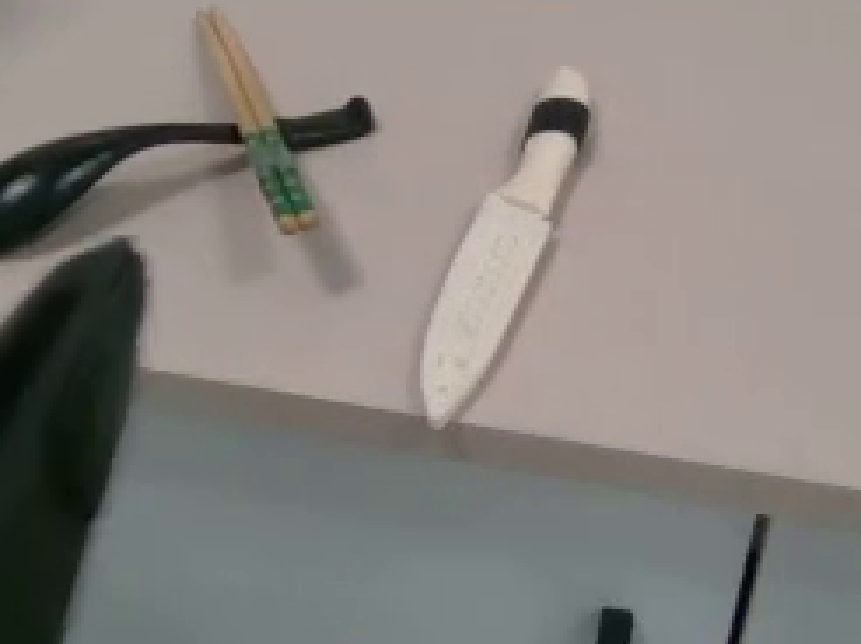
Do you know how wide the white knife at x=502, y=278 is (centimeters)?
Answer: I'd say 3.0 cm.
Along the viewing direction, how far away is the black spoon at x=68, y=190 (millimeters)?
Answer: 394 mm, roughly.
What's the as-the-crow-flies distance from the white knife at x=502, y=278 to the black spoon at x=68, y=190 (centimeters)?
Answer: Roughly 15.4 cm.
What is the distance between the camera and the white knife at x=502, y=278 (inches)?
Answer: Approximately 14.8 in.
